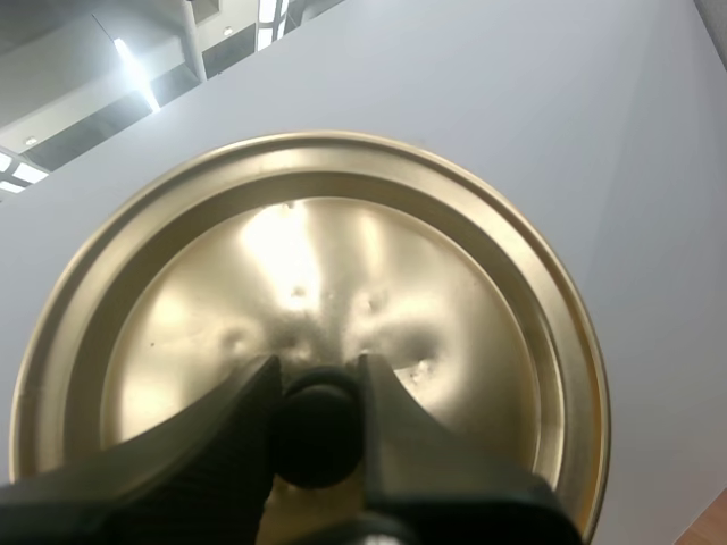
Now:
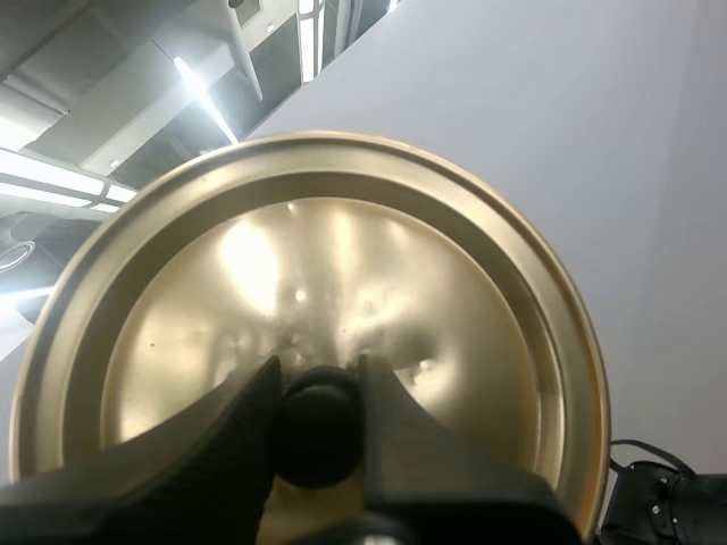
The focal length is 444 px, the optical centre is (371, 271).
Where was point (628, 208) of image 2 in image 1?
[564, 249]
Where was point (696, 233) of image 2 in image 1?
[625, 282]
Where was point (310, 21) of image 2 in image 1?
[270, 30]
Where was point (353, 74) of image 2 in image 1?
[293, 61]
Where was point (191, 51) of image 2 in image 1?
[136, 37]
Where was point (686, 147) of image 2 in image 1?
[622, 195]
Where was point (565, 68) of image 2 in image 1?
[515, 97]
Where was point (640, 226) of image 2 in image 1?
[573, 269]
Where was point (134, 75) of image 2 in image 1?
[67, 50]
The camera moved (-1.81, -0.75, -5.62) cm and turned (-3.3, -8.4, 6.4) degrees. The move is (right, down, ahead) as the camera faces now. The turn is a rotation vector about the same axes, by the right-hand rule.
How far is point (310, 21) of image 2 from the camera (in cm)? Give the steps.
Same point in image 1: (270, 30)
Lens distortion: small
Corrected for the turn = (270, 30) rotated by (3.3, 8.4, -6.4) degrees = (307, 12)
Shift in y = 12 - 21 = -9 px, too small to triangulate
Depth ≈ 246.1 cm
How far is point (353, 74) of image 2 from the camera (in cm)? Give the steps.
Same point in image 1: (293, 61)
Lens distortion: small
Corrected for the turn = (293, 61) rotated by (3.3, 8.4, -6.4) degrees = (333, 40)
Shift in y = 40 - 74 = -34 px
Pixels from centre = 40 - 271 = -231 px
Depth = (focal length · move down - pixels from centre · move ahead) / shift = (444 · (-0.75) - (-231) · (-5.62)) / (-34) = (-333 - 1298.22) / (-34) = -1631.22 / (-34) = 48.0 cm
